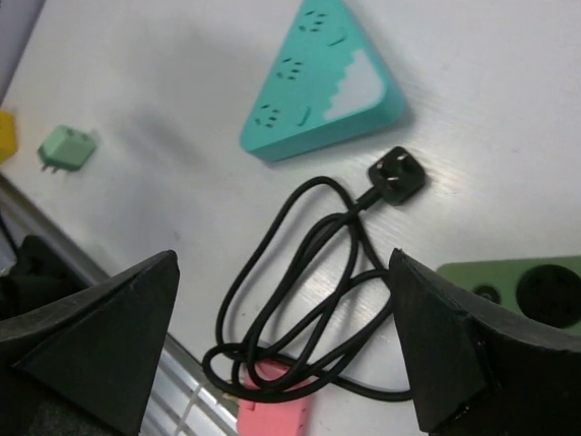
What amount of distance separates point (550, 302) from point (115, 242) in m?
0.402

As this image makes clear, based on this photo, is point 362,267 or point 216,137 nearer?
point 362,267

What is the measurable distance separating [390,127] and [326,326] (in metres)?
0.166

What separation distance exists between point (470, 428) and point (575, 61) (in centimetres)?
28.1

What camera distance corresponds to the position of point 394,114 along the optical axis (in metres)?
0.283

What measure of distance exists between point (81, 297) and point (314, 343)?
210 mm

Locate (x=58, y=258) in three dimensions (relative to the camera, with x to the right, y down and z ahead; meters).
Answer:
(-0.270, 0.047, 0.464)

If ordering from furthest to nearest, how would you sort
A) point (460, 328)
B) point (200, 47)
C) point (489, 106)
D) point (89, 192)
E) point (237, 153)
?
point (89, 192), point (200, 47), point (237, 153), point (489, 106), point (460, 328)

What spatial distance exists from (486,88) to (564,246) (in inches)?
4.78

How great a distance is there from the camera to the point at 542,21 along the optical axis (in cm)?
27.2

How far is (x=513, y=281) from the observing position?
24.0 centimetres

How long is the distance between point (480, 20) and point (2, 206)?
1.972 feet

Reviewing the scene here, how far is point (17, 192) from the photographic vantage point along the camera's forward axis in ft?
1.745

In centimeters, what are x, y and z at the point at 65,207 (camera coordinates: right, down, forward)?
(-27.2, -1.2, 48.2)

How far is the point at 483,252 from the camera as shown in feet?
0.901

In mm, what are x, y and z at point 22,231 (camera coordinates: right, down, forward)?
(-344, 17, 512)

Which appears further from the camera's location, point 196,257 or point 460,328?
point 196,257

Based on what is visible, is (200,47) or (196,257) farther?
(200,47)

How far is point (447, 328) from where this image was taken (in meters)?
0.089

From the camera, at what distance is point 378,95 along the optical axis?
26.9 cm

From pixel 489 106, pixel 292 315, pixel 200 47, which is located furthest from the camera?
pixel 200 47

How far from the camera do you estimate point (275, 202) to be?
0.353 metres

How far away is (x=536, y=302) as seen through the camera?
23.2cm
